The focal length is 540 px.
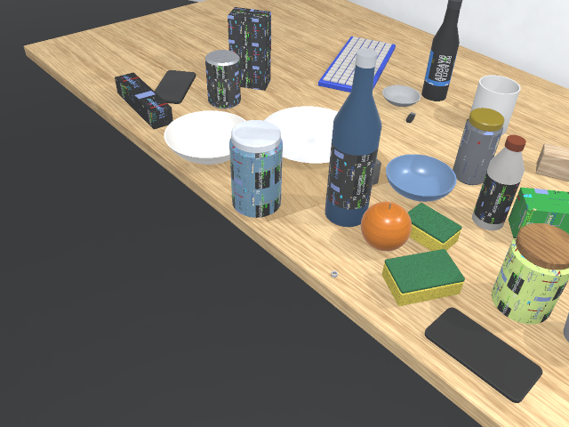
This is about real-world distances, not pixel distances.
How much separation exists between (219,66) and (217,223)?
1118mm

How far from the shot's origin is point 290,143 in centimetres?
112.4

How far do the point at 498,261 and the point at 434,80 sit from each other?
0.54 meters

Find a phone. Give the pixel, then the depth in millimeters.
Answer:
[175,85], 1288 millimeters

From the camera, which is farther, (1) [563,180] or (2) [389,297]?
(1) [563,180]

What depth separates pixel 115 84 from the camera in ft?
4.26

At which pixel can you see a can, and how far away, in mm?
[223,78], 1178 mm

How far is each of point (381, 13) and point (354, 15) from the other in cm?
9.2

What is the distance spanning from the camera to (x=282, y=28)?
1589 mm

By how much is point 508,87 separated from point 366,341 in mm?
956

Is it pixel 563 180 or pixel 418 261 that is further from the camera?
pixel 563 180

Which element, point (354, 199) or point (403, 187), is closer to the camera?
point (354, 199)

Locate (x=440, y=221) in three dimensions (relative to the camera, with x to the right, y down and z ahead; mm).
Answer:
(262, 14, 901)

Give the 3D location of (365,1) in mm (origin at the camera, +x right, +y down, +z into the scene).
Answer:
(261, -680, 1735)

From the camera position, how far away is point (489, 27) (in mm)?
1455

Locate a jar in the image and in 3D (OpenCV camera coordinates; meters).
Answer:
[256, 168], at (-0.045, -0.072, 0.875)

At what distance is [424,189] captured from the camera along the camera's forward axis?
40.07 inches

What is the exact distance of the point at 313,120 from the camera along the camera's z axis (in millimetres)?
1192

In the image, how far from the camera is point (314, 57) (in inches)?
57.14

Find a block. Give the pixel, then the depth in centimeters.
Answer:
(565, 164), 103.8 centimeters

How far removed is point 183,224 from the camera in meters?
2.20
